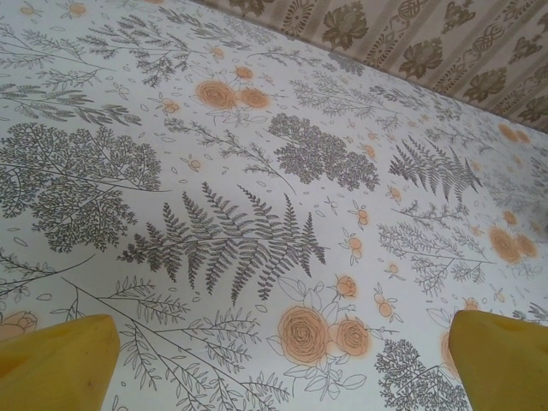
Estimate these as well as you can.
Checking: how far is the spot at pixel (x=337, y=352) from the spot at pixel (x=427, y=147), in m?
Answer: 0.306 meters
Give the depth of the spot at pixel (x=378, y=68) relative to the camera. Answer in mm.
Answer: 538 millimeters
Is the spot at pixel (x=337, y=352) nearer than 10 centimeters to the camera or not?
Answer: no
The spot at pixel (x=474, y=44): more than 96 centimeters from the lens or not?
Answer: no
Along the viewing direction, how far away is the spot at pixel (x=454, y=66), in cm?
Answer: 53.9 centimeters
